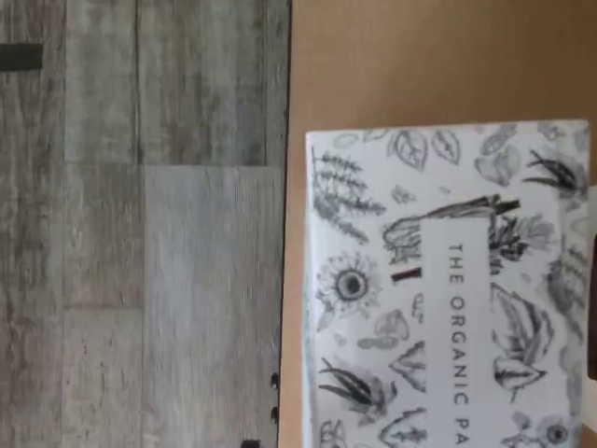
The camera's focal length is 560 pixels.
farther target (the spot at <39, 249>, the spot at <409, 398>) = the spot at <39, 249>
the spot at <186, 272> z distance from camera = 382 mm
nearer the camera, the spot at <19, 363> or the spot at <579, 417> = the spot at <579, 417>
the spot at <39, 249> to the spot at <186, 272> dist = 99 mm
range to the spot at <260, 175> = 384 mm
